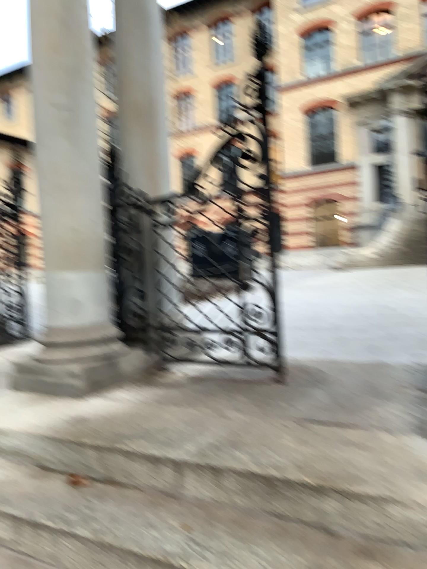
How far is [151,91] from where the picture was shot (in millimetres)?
3322

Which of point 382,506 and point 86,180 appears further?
point 86,180

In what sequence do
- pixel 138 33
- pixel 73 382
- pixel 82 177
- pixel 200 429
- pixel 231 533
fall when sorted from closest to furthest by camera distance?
pixel 231 533, pixel 200 429, pixel 73 382, pixel 82 177, pixel 138 33

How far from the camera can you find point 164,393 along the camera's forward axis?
2424 millimetres

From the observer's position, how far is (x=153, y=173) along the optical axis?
10.9 feet

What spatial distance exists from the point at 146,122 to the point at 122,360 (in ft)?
5.40

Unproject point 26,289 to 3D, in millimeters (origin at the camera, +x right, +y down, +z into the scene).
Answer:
(-1873, 108, 4777)

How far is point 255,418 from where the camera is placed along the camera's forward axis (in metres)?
1.98

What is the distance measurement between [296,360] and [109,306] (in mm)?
1237

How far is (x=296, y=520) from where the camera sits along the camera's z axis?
1426 millimetres

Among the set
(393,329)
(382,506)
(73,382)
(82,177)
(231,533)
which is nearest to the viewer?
(382,506)

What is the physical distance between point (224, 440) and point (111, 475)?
0.45m

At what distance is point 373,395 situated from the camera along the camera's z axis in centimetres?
220

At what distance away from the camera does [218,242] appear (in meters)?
2.78

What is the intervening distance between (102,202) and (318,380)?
1.60m

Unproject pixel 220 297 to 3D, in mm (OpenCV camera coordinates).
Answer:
(45, 116, 2797)

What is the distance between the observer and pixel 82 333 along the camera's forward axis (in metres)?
2.64

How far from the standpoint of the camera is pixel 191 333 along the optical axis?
122 inches

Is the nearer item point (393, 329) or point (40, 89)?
point (40, 89)

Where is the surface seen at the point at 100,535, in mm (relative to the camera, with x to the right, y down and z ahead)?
(-338, 774, 1424)

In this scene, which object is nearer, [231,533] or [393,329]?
[231,533]

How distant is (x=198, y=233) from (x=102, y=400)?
43.4 inches

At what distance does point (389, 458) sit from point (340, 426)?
0.31m
